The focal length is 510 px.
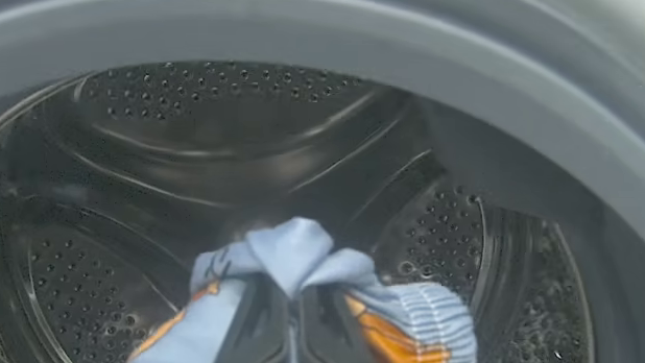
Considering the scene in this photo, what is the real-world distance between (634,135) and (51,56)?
0.454 ft

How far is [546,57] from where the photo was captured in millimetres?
122

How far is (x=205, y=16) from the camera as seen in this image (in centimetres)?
11.6

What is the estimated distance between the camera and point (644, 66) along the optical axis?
12.7 cm

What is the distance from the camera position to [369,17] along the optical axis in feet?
0.38

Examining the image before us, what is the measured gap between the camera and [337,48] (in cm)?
12.0

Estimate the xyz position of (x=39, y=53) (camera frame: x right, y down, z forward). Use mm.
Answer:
(-64, -29, 115)

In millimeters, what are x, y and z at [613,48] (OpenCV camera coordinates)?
(69, -31, 126)

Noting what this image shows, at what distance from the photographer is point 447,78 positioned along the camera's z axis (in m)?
0.12

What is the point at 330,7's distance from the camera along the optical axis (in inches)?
4.57

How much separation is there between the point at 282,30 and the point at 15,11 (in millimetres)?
59

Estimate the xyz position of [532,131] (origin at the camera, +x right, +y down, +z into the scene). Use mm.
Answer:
(50, -11, 125)

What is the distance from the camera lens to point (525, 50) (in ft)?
0.40

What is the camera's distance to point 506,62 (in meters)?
0.12
